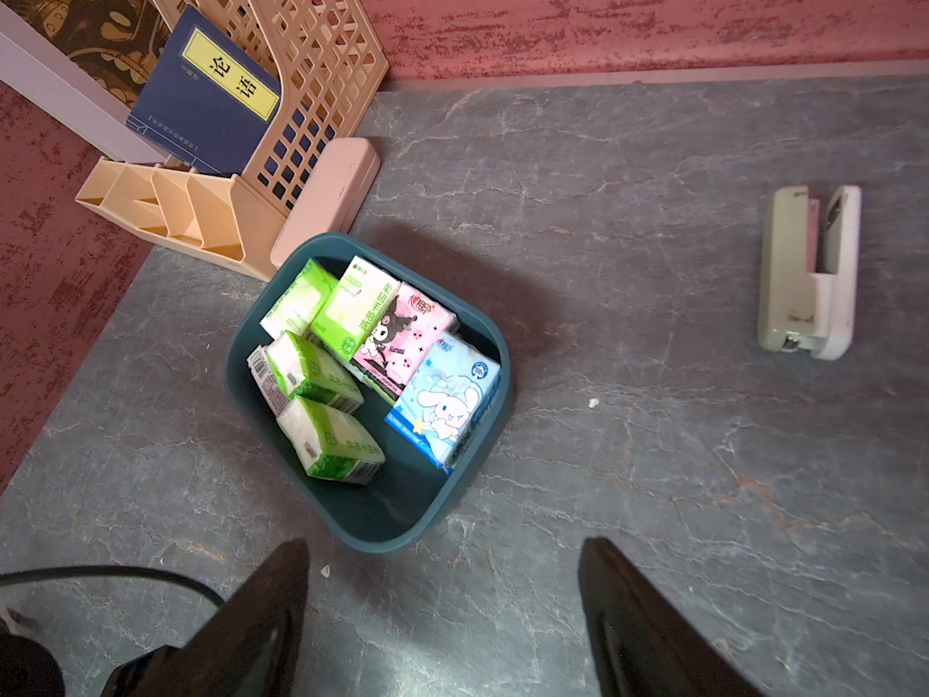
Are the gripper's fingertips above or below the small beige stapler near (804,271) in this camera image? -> below
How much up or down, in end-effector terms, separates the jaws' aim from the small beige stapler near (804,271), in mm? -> 19 up
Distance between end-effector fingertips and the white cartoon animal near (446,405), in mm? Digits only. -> 160
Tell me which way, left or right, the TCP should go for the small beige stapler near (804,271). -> right
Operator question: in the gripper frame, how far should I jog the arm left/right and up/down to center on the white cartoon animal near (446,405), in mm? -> 3 right, 61 down
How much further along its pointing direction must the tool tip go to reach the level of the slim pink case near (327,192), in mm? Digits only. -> 389
